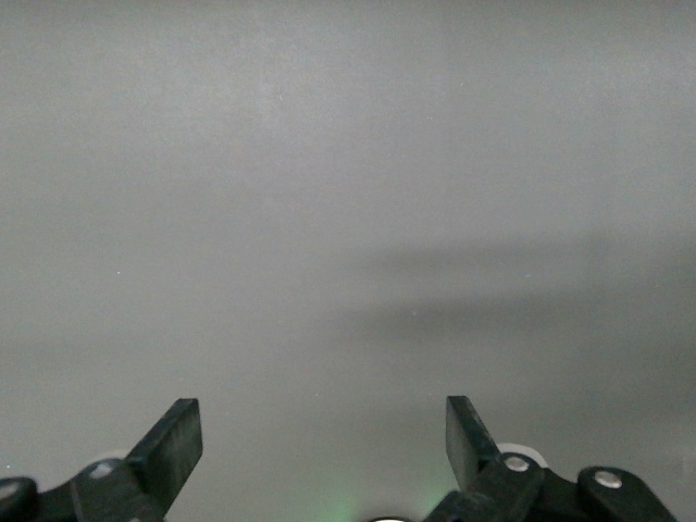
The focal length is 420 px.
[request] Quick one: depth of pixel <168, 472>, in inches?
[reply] 4.9 inches
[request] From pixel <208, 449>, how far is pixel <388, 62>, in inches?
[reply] 23.6 inches
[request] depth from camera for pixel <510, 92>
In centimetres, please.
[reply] 50.1 centimetres
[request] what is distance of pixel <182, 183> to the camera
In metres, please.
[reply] 0.534 metres
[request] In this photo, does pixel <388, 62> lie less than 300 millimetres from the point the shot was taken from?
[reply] No
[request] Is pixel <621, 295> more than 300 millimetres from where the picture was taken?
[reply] Yes
